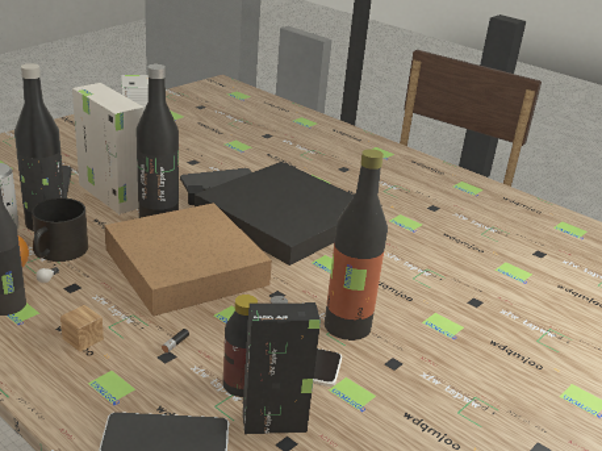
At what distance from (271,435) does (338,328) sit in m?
0.243

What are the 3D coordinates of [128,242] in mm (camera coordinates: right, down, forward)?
(-294, 29, 1290)

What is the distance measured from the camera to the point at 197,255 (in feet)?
4.173

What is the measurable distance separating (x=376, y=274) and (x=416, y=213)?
1.519ft

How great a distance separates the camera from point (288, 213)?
57.15 inches

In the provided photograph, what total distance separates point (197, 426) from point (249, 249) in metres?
0.389

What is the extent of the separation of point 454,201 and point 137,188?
66.5 centimetres

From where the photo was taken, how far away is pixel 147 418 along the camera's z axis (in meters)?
0.993

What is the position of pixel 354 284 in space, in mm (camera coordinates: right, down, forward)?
(79, 88, 1141)

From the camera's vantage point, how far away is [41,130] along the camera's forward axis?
1.306m

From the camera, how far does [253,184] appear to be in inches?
60.85

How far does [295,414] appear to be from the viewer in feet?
3.246

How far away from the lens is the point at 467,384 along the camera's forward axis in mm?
1124

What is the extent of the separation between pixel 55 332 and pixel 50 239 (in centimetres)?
20.8

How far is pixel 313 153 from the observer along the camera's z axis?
1805 mm

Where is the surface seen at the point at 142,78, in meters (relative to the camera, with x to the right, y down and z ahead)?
(-0.317, -0.294, 1.531)

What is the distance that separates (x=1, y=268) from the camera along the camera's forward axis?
3.707 feet
